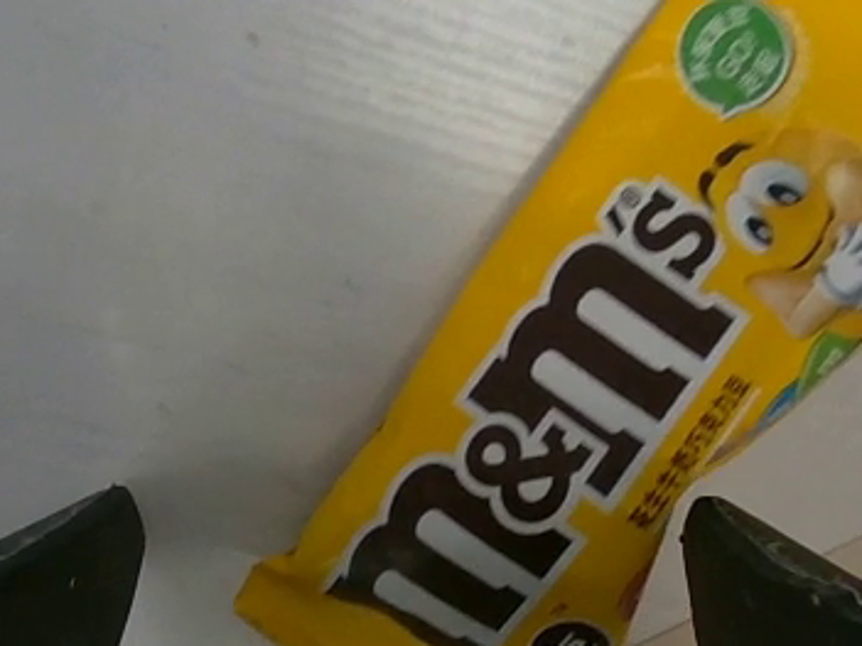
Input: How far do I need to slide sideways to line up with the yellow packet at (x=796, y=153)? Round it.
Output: It comes to 0.06 m to the right.
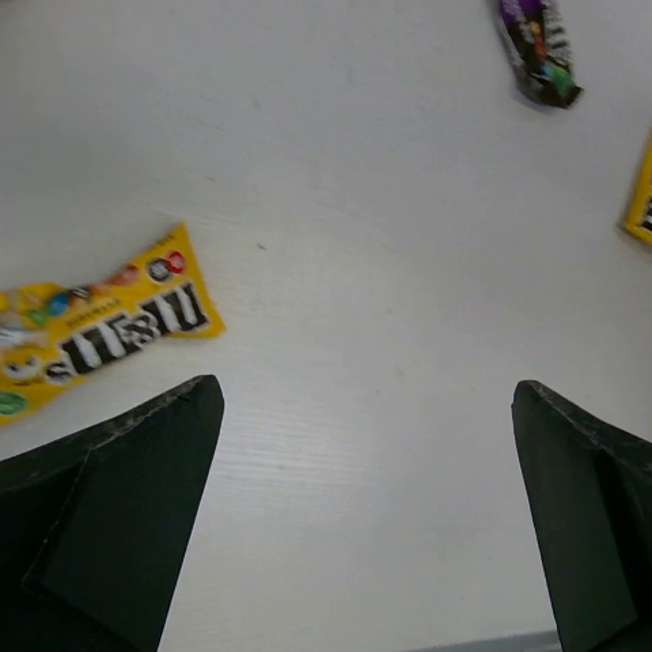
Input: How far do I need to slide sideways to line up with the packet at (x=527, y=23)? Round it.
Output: It comes to 0.11 m to the right.
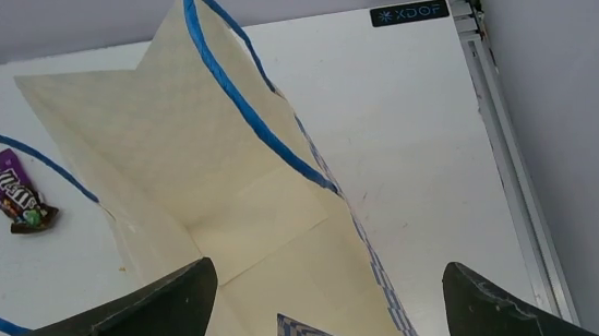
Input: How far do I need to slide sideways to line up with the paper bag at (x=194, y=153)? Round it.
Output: It comes to 0.13 m to the left.
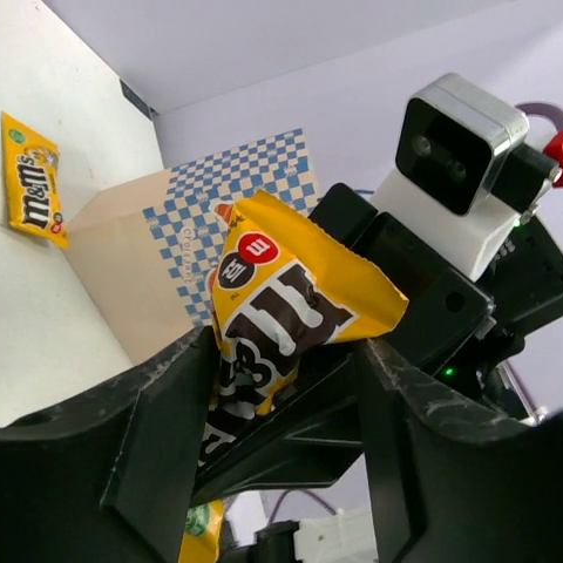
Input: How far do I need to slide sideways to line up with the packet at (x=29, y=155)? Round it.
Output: It comes to 0.27 m to the left.
